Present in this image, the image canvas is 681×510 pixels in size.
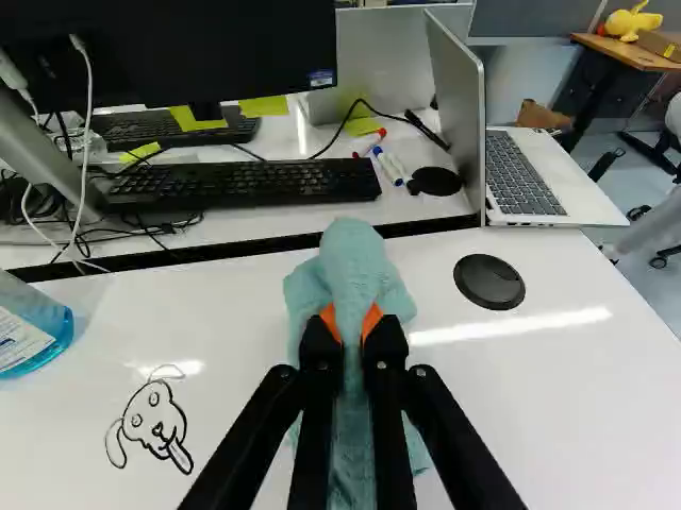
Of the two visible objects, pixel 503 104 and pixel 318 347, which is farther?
pixel 503 104

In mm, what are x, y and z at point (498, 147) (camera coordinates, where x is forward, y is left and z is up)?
(513, -301, 241)

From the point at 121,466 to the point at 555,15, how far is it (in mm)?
2503

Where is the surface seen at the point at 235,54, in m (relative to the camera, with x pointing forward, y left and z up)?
(0.313, 0.143, 0.264)

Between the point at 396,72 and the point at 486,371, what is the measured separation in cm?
58.3

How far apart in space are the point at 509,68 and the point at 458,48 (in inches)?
82.56

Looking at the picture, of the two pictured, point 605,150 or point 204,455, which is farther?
point 605,150

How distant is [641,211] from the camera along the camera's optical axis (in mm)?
1520

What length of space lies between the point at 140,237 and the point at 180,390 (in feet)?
0.82

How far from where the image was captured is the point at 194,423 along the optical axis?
9.50 inches

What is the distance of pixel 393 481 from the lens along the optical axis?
3.20 inches

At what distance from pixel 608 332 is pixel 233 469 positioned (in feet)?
1.33

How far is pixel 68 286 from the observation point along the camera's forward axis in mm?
333

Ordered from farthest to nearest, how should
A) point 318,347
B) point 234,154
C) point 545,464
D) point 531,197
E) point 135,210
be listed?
point 234,154
point 531,197
point 135,210
point 545,464
point 318,347

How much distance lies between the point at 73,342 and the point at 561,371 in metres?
0.55

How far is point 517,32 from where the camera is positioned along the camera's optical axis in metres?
1.50

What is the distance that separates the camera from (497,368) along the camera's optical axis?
272 millimetres

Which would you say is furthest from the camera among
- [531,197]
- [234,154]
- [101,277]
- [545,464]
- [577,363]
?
[234,154]

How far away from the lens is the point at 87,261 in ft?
1.17

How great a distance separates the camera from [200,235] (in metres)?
0.38

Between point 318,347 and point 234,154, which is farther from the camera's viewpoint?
point 234,154

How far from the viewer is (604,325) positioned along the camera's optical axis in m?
0.30

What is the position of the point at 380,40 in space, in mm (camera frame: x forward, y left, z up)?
(465, -56, 417)
